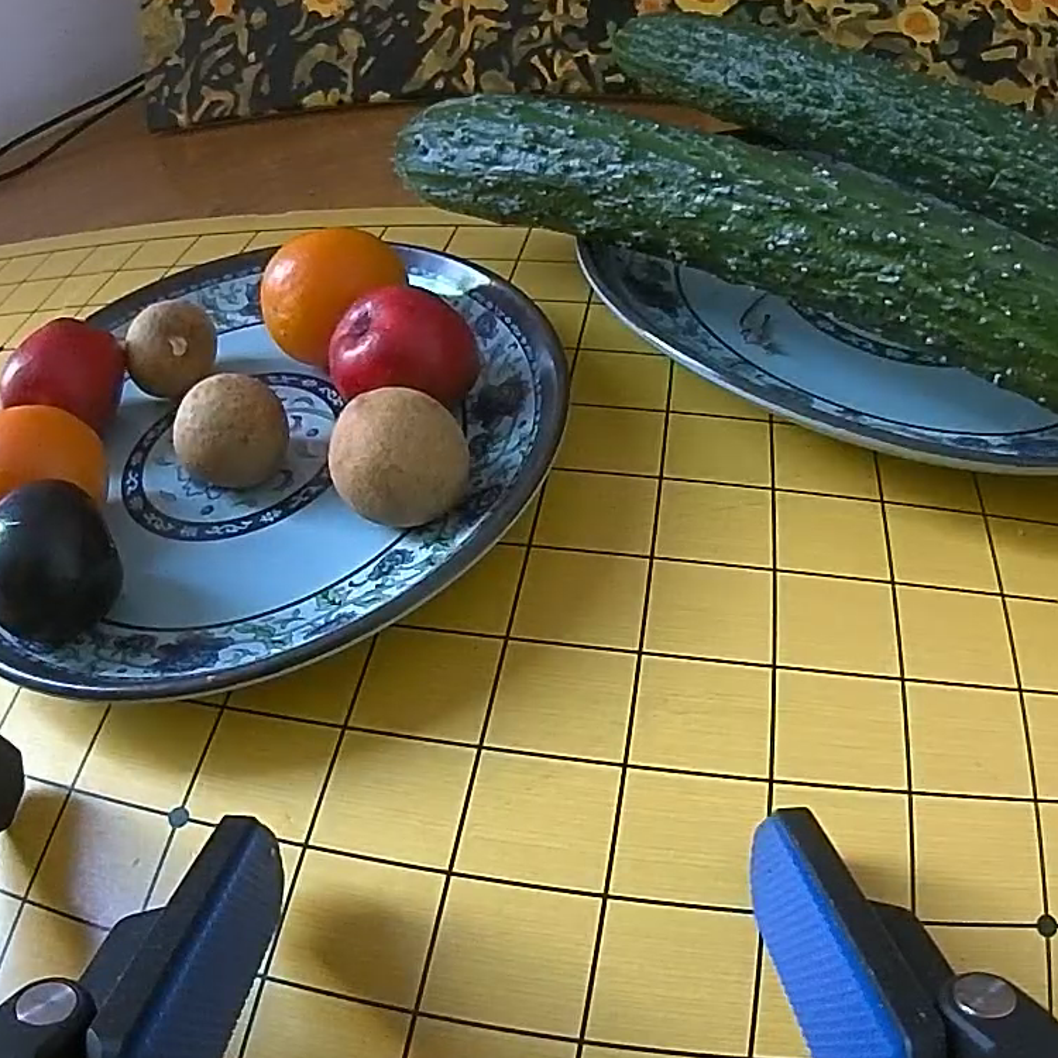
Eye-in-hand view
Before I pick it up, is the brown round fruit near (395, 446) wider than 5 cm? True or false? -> false
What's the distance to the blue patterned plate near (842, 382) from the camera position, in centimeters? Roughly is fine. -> 19 cm
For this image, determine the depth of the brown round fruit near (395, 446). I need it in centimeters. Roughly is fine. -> 15 cm
